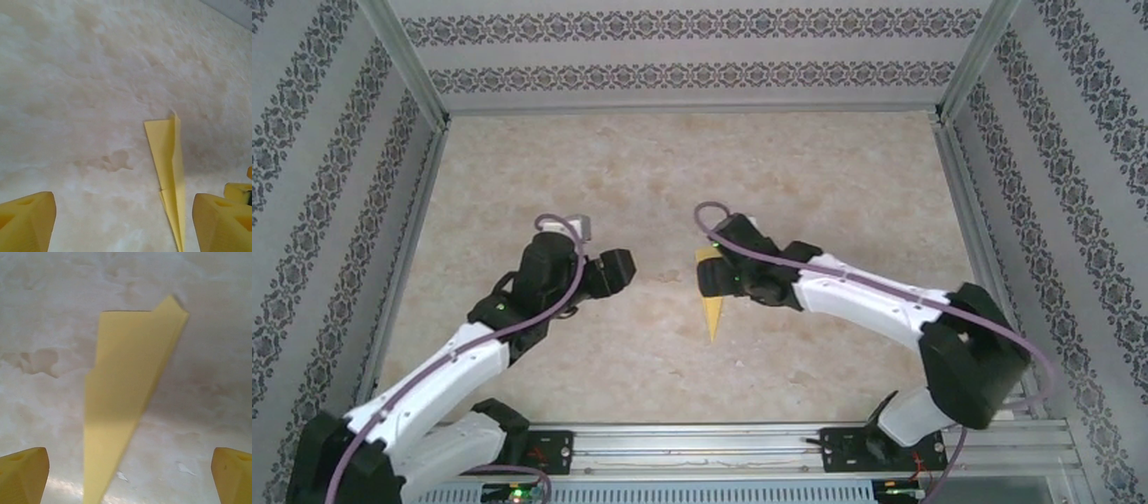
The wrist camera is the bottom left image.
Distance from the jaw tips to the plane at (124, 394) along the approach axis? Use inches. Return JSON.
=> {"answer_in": 3.6}
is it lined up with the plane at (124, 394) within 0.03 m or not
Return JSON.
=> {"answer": true}
